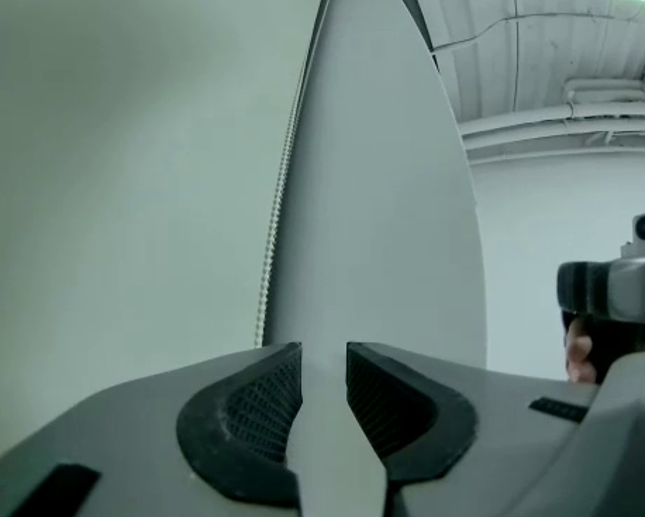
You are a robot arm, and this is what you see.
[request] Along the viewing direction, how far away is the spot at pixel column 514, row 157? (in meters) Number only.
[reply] 1.15
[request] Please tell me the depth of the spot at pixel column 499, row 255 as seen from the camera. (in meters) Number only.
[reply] 1.21
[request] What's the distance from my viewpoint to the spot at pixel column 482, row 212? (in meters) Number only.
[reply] 1.31
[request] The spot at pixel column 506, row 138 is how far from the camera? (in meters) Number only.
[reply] 0.99
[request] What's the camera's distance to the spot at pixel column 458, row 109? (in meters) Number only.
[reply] 1.09
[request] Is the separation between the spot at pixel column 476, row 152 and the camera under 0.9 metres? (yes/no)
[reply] no
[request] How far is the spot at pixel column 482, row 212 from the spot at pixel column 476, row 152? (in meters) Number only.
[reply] 0.46
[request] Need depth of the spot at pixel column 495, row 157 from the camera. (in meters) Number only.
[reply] 1.22
